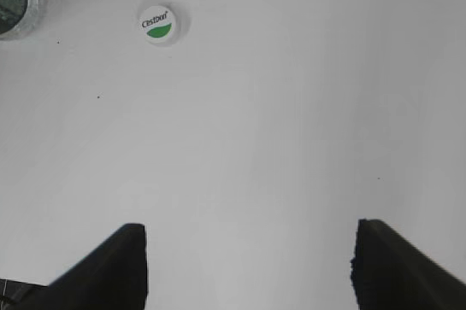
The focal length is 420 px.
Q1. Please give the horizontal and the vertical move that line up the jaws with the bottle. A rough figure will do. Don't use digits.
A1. left: seventeen centimetres and up: six centimetres

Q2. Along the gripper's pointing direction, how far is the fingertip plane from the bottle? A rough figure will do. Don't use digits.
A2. twenty-four centimetres

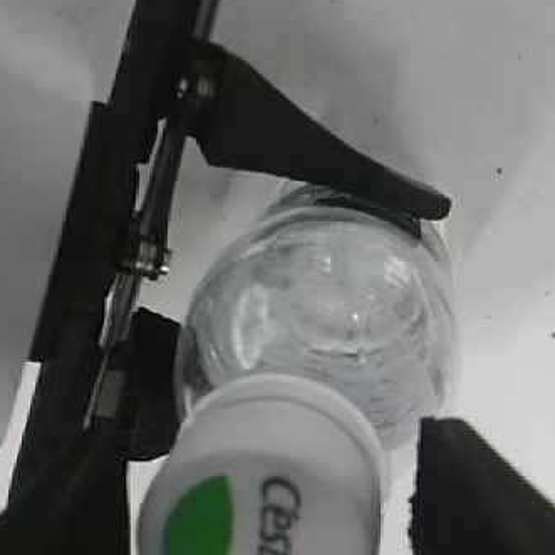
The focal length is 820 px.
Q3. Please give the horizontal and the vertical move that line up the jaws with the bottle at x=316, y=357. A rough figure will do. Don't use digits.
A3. right: one centimetre and up: zero centimetres

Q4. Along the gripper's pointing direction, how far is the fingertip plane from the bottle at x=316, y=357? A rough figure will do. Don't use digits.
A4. four centimetres

